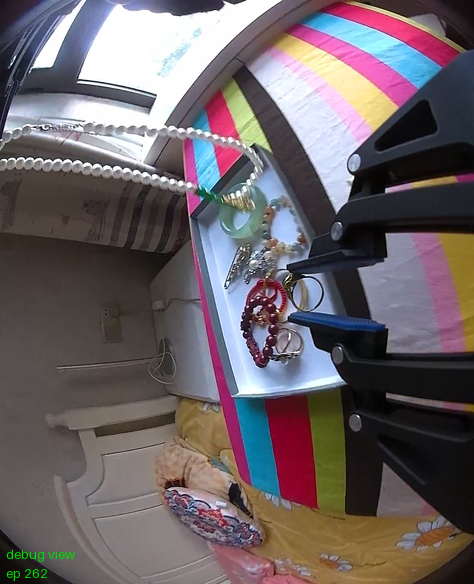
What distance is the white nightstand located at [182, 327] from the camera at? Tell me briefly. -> Looks like 0.745m.
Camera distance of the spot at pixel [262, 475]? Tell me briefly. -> Somewhere near 0.268m.
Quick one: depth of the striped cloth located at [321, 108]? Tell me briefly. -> Roughly 0.199m from the viewpoint.
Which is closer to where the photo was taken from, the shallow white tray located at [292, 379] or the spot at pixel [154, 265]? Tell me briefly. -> I'd say the shallow white tray located at [292, 379].
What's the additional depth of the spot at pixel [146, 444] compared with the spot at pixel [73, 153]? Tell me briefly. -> 0.352m.
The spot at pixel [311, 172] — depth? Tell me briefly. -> Around 0.221m.
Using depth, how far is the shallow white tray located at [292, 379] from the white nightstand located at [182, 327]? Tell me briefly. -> Close to 0.566m.
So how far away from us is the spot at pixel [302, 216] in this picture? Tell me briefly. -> Maybe 0.217m.
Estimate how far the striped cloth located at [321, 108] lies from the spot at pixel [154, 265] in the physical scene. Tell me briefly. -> Somewhere around 1.017m.
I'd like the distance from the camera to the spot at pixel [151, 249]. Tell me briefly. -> Close to 0.802m.
